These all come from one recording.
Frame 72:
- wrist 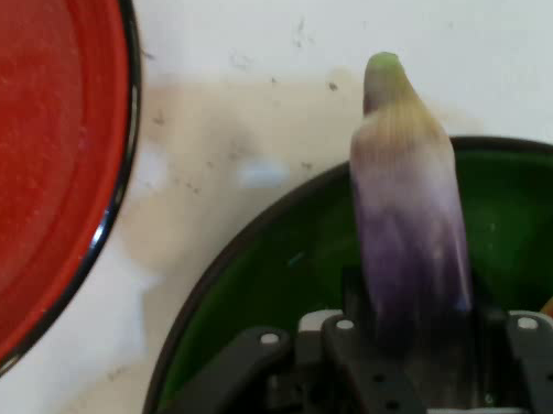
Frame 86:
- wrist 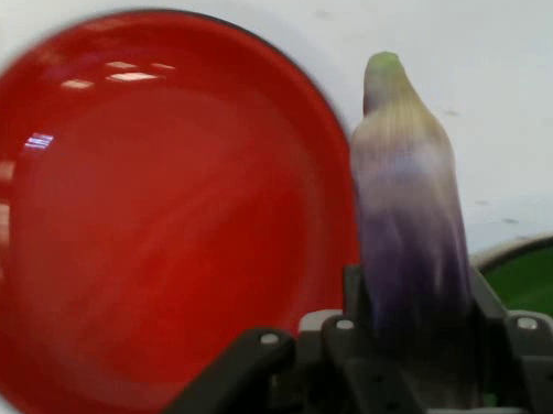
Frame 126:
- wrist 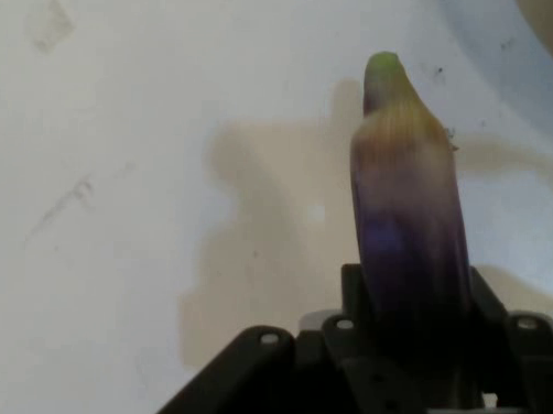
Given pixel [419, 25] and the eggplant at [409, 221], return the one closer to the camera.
the eggplant at [409, 221]
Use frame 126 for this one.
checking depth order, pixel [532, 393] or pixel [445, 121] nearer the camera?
pixel [532, 393]
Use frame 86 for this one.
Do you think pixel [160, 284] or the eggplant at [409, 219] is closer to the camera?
the eggplant at [409, 219]
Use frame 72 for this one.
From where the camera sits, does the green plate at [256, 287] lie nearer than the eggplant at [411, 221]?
no
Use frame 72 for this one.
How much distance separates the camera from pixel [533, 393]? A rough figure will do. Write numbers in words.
ten centimetres
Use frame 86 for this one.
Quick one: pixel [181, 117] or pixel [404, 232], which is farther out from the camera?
pixel [181, 117]
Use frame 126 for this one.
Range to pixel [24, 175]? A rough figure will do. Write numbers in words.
twenty-nine centimetres
